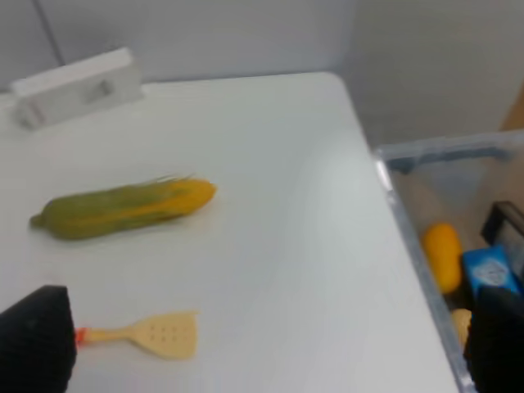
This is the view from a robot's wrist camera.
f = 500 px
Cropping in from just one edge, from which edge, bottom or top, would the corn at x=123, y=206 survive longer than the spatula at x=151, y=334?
Bottom

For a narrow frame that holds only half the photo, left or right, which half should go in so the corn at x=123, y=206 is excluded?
Right

